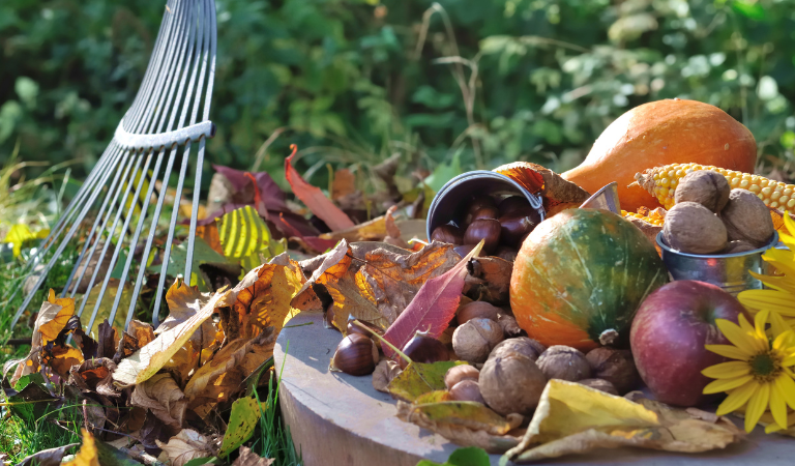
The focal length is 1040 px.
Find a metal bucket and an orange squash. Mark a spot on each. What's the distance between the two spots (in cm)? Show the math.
Metal bucket: pixel (717, 266), depth ≈ 63.7 cm
Orange squash: pixel (664, 146), depth ≈ 83.7 cm
Offset across the image ≈ 9.2 cm
Depth offset = 83.7 - 63.7 = 20.0 cm
Distance = √(offset across the image² + depth offset²) = √(9.2² + 20.0²) = 22.0 cm
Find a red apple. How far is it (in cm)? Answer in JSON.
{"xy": [680, 339], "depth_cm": 58.4}
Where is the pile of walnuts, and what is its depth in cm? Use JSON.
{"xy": [715, 216], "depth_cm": 62.3}
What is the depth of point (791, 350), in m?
0.577
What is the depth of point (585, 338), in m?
0.646
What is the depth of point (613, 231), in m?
0.645
